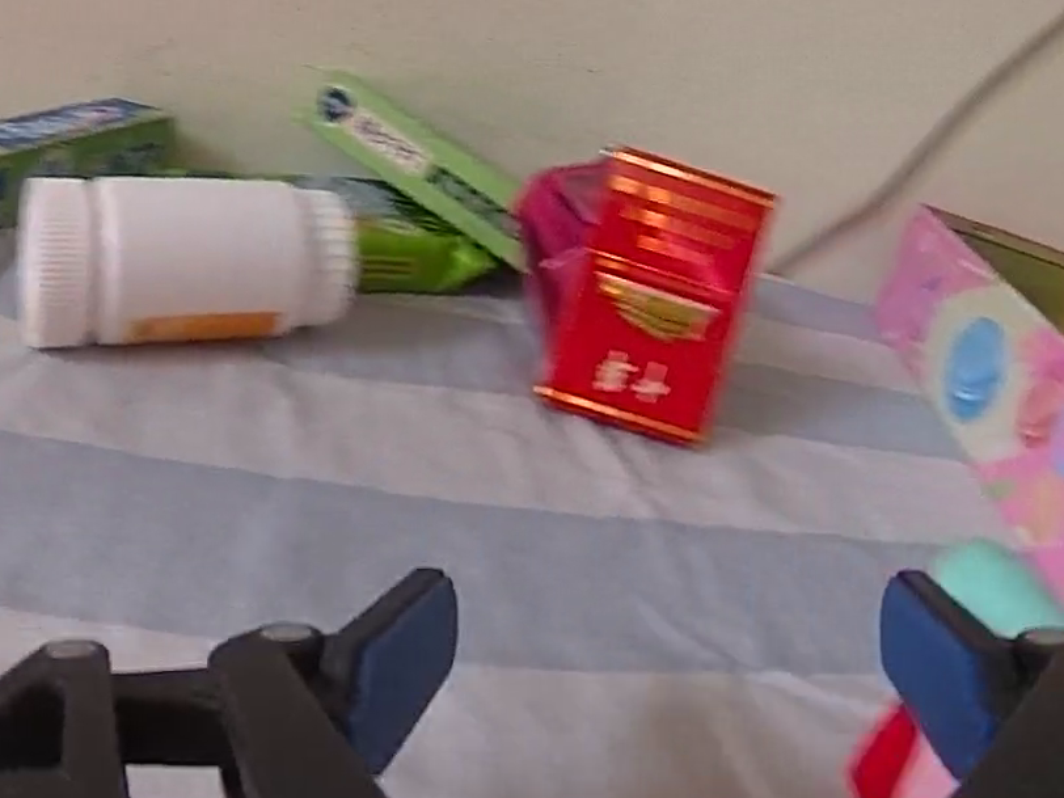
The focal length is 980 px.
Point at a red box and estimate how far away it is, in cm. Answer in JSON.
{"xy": [641, 307], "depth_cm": 31.6}
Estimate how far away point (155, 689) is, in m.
0.087
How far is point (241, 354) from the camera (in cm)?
28.9
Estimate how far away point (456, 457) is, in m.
0.282
